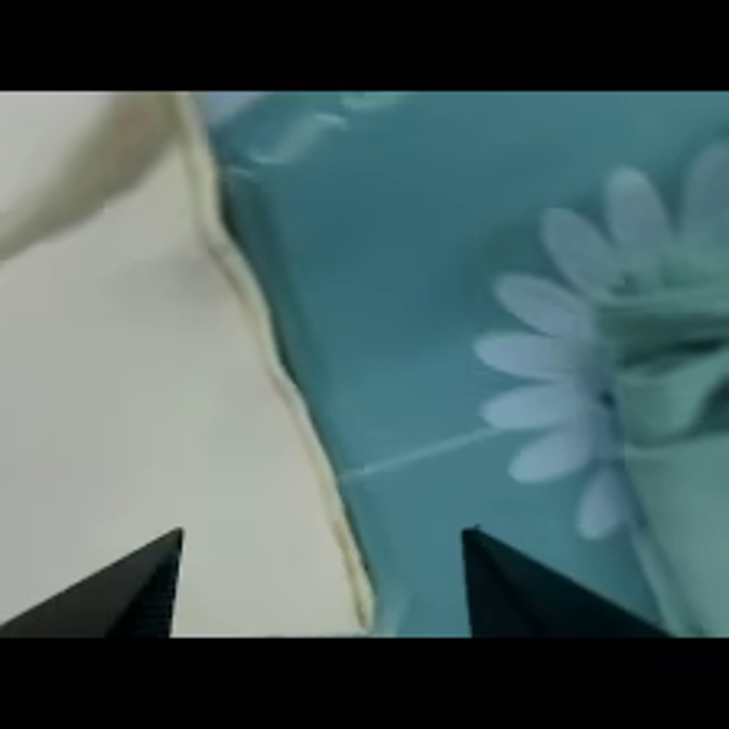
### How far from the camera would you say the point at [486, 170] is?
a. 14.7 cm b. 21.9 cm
b.

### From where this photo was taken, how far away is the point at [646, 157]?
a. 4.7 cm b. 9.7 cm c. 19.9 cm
c.

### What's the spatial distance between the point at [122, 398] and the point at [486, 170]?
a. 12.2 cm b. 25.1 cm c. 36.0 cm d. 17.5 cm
d.

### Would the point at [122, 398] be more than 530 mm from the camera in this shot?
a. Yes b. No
b.

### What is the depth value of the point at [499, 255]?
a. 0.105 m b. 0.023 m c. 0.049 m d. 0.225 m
d.

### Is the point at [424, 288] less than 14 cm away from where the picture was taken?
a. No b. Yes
a.

